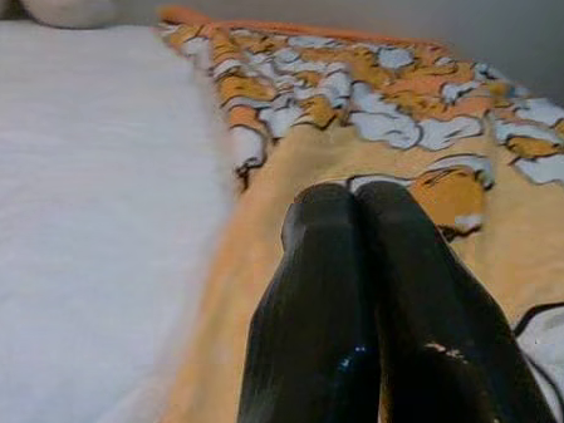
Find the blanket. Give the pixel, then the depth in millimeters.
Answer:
(440, 133), 673 millimeters

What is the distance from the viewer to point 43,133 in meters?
0.611

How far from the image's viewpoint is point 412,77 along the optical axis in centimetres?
96.1

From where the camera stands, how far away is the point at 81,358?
325mm

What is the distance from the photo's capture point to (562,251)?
1.405 feet

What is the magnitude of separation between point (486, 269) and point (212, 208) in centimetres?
24.6

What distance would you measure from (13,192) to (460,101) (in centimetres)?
65.7

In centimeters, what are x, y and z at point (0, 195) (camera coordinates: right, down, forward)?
(-25.6, -1.5, 47.9)

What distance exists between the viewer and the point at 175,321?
0.350 m

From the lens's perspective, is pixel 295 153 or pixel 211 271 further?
pixel 295 153

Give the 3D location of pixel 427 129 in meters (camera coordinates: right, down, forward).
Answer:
(0.203, -0.113, 0.696)

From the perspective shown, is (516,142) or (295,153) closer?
(295,153)

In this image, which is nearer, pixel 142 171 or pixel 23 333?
pixel 23 333

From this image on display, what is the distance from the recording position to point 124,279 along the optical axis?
38.5 cm

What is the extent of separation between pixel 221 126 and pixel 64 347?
0.406m

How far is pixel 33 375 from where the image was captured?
0.314 metres

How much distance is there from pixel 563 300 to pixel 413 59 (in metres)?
0.820

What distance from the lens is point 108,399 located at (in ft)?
1.007
